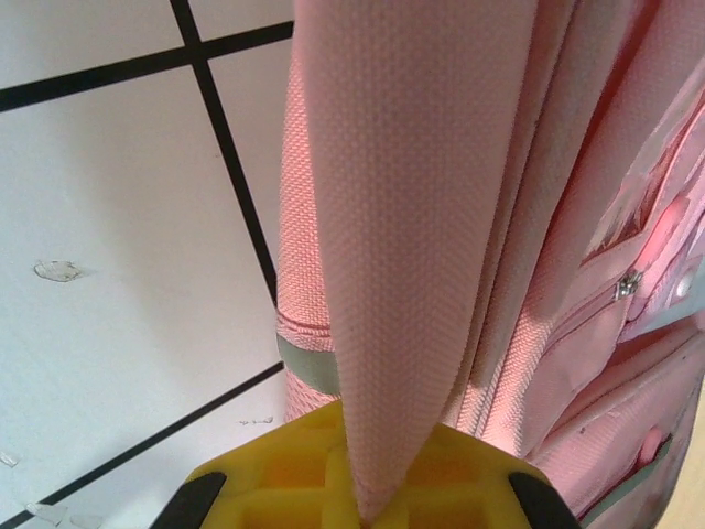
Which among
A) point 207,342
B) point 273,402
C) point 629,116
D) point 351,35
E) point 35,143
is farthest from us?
point 273,402

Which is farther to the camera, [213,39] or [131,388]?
[131,388]

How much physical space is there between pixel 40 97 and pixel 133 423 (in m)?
0.091

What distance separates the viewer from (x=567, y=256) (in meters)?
0.120

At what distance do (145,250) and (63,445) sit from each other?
0.199ft

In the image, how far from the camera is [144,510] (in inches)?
5.66

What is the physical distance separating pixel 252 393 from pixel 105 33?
112mm

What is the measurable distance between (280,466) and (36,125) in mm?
85

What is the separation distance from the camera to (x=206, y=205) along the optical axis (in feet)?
0.385

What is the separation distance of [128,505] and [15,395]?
0.184 feet

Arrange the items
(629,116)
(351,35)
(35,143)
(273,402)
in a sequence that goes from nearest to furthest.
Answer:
(351,35), (35,143), (629,116), (273,402)

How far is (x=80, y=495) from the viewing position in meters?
0.129

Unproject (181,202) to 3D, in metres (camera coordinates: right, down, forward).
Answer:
(-0.044, -0.017, 0.113)

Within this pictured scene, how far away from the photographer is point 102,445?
12.7 cm

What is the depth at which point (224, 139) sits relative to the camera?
0.113m

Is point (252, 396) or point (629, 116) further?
point (252, 396)

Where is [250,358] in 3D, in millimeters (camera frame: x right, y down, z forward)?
(-33, 30, 145)

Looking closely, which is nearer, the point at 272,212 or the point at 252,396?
the point at 272,212

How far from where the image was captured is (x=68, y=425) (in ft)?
0.390

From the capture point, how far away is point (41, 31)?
8.6cm

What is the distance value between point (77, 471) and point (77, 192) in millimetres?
82

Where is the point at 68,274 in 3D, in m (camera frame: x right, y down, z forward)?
(-0.068, 0.002, 0.105)

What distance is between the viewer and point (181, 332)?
0.127 meters
